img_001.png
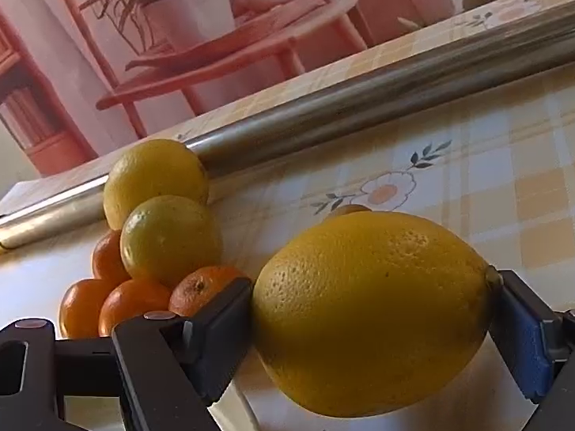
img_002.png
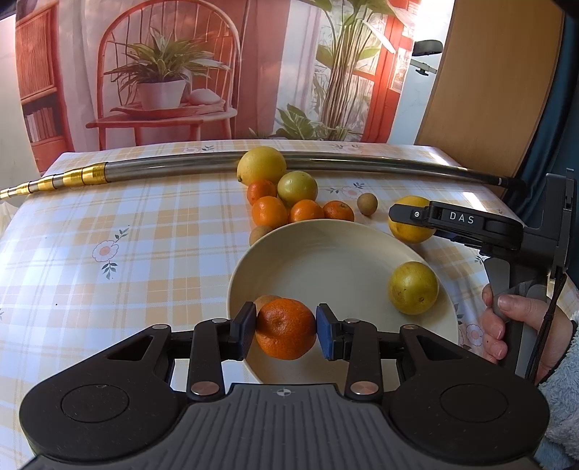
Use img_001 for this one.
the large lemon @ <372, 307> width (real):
5.1 centimetres
